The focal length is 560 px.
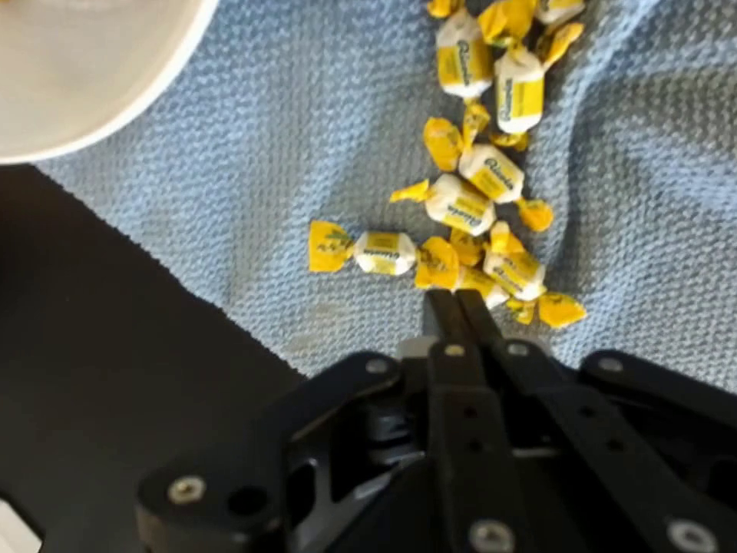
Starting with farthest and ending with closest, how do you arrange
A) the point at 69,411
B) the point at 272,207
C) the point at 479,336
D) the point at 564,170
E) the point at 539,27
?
the point at 69,411, the point at 272,207, the point at 564,170, the point at 539,27, the point at 479,336

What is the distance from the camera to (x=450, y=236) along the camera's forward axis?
0.23m

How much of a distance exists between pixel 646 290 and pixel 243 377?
191 mm

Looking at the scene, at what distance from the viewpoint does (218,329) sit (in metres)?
0.27

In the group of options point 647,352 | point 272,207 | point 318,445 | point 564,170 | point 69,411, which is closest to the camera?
point 318,445

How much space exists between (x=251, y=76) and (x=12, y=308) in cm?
17.9

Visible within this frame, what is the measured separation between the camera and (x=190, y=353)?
28.2 cm

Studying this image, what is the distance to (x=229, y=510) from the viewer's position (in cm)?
8.5

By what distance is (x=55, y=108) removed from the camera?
17.4 centimetres

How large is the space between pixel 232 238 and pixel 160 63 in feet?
0.38

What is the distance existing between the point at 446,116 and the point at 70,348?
223mm

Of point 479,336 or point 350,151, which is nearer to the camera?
point 479,336

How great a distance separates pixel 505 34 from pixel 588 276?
0.335ft

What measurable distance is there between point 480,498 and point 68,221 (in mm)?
234

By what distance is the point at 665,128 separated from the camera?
197mm

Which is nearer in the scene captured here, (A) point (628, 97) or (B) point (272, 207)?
(A) point (628, 97)

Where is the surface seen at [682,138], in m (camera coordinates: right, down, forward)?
(0.109, -0.048, 0.198)

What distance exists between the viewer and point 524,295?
22.3 centimetres

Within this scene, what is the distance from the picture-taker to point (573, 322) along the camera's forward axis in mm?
241

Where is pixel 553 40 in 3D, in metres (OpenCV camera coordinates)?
(0.057, -0.074, 0.177)

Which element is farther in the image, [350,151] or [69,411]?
[69,411]

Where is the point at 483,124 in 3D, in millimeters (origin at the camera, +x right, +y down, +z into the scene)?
(40, -53, 198)

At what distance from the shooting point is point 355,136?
20.9cm
